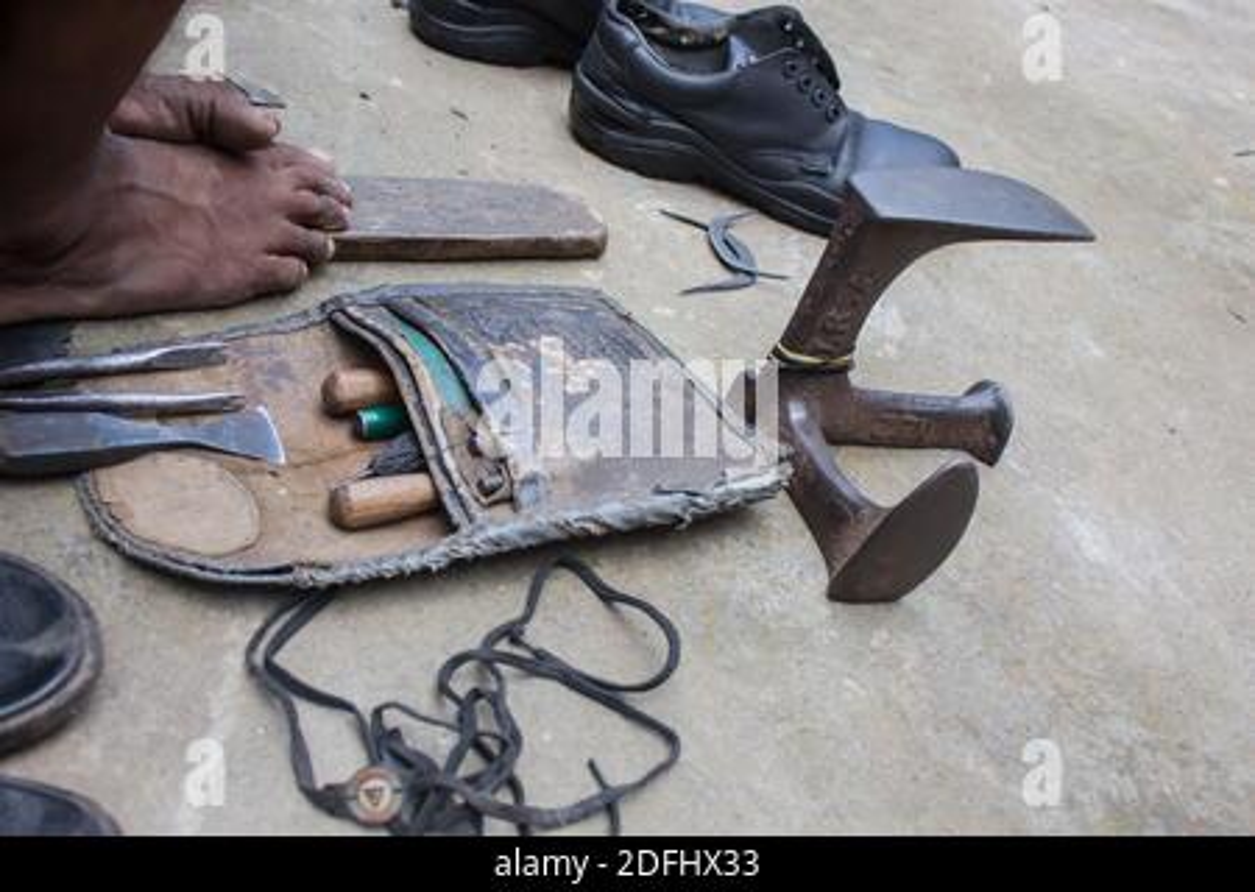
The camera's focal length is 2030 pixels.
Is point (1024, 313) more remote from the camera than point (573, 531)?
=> yes
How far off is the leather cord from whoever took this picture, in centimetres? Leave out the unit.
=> 79.2
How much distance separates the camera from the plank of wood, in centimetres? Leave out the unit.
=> 106.4
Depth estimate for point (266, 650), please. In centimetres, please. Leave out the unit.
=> 80.3
